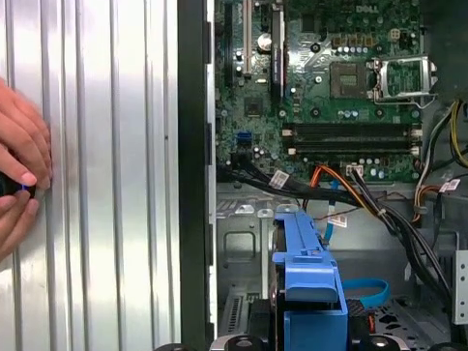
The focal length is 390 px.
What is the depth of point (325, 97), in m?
0.445
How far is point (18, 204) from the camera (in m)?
0.406
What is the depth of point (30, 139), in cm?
41.0
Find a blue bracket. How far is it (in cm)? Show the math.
Position in the image: (315, 332)
Edges: (286, 304), (344, 299)
Size in pixels = √((344 − 286)² + (304 − 299)²) = 58 px
True size ≈ 2.0 cm
Distance from the camera = focal length × true size / size in pixels = 390 × 2.0 / 58 = 13.4 cm
